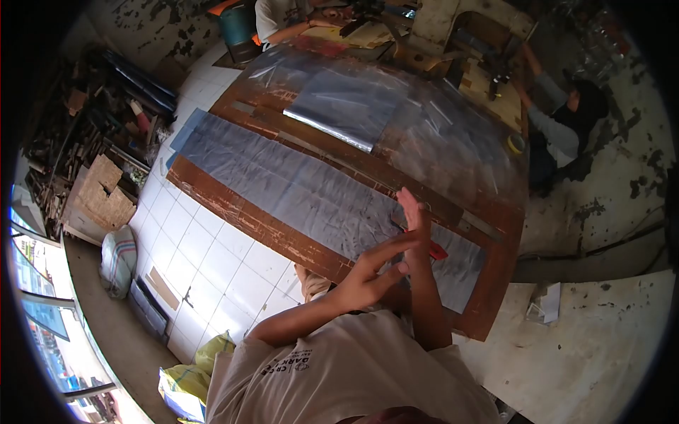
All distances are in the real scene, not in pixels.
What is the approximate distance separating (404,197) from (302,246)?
11.66 inches

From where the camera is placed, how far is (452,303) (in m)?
0.53

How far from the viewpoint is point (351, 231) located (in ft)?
1.89

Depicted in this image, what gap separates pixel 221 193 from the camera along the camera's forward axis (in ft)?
2.01

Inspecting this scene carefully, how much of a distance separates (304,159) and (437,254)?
17.81 inches

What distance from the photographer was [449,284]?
54.1 cm

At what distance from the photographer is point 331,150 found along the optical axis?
2.060 ft

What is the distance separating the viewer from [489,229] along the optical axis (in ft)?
1.92

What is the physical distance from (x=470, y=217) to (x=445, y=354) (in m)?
0.40

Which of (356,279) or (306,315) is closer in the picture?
(356,279)

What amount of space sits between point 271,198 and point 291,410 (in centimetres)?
52.9

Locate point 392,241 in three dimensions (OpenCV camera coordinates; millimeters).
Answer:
(62, 34, 311)

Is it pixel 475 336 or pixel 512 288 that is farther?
pixel 512 288

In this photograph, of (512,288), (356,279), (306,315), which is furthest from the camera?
(512,288)

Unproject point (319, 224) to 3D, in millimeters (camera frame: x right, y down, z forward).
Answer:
(-78, 18, 576)

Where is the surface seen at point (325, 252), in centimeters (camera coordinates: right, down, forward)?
(-6.2, 9.0, 57.3)

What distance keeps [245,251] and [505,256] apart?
5.549 feet

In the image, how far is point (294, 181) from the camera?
0.59m

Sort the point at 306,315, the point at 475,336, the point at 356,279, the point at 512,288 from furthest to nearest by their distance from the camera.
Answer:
the point at 512,288 → the point at 475,336 → the point at 306,315 → the point at 356,279

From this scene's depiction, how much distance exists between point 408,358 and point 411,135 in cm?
61.7

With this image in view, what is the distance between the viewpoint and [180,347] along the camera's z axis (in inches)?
58.75

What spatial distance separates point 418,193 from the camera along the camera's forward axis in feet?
1.96

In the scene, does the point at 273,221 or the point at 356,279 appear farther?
the point at 273,221
